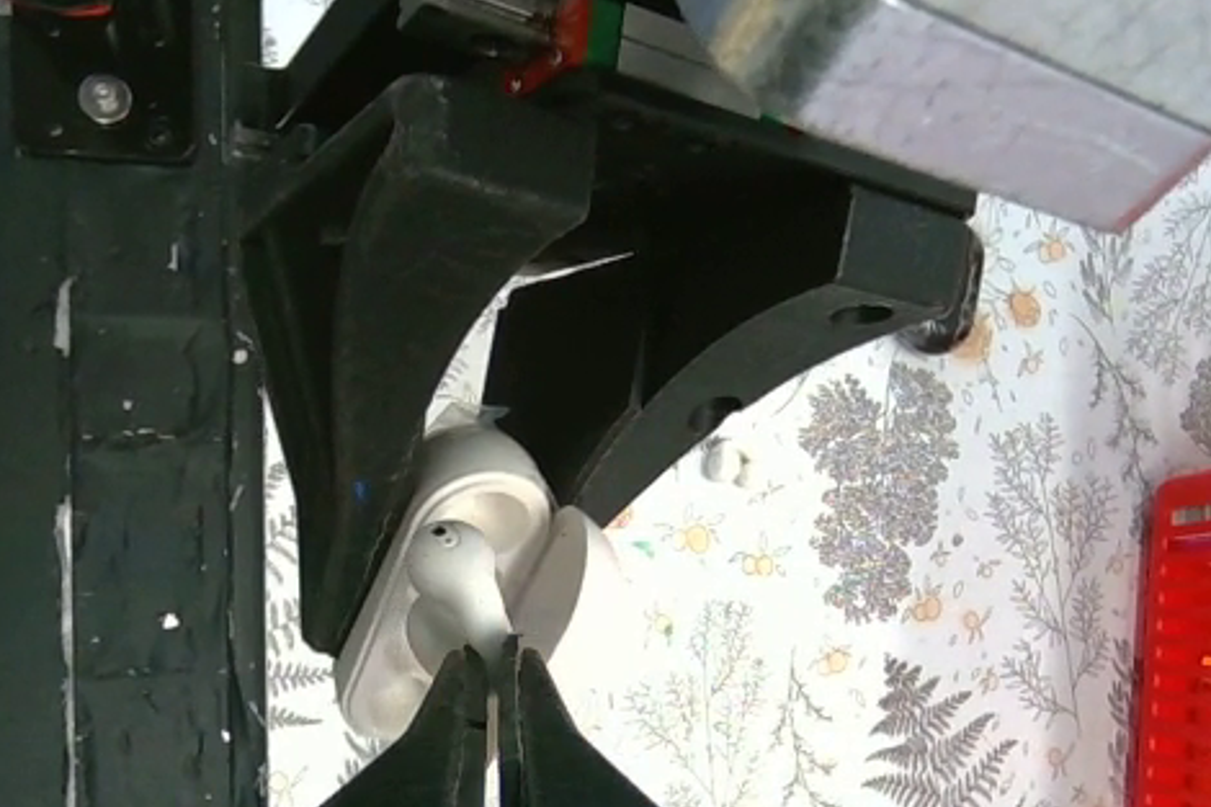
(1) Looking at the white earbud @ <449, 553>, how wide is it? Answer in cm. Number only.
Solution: 1
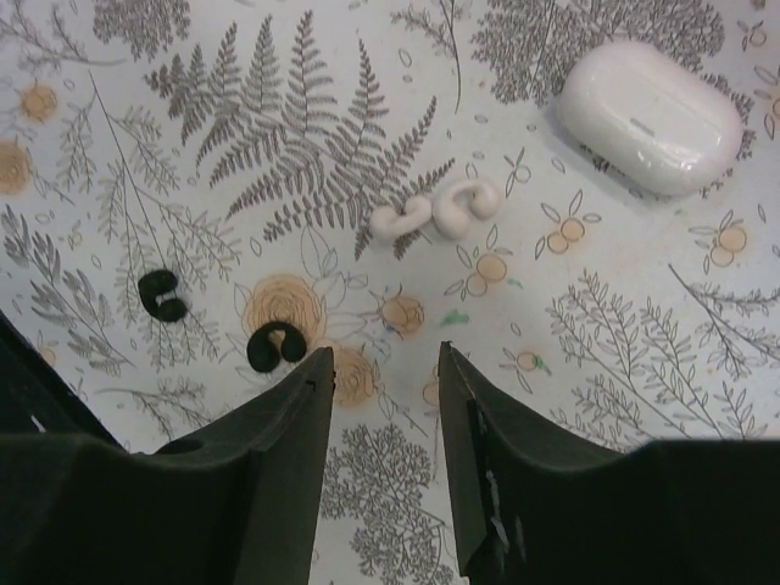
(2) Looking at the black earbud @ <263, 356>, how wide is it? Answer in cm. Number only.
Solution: 2
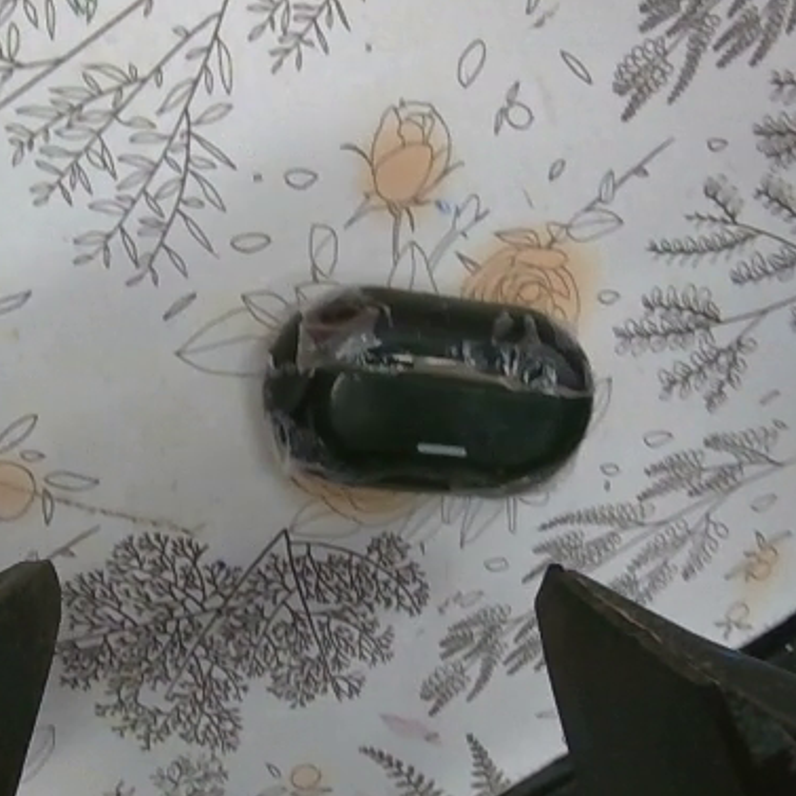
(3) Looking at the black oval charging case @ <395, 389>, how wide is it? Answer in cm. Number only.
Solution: 4
